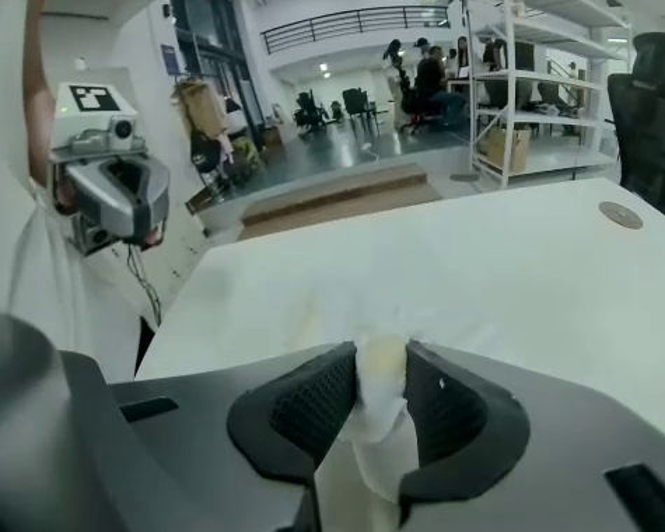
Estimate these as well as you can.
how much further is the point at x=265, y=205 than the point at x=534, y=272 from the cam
The point at x=265, y=205 is farther by 81.2 inches.
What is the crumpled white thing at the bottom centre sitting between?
It is between the two black textured gripper jaws.
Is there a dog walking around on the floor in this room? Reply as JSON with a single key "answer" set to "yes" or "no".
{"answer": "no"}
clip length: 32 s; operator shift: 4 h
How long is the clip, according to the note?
The clip is 32 seconds long.
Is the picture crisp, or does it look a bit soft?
It looks a bit soft, with fine details smeared, especially in the background.
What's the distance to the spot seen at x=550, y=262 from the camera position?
Estimated at 4.2 inches.
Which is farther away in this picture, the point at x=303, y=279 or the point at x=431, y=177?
The point at x=431, y=177 sits farther back.
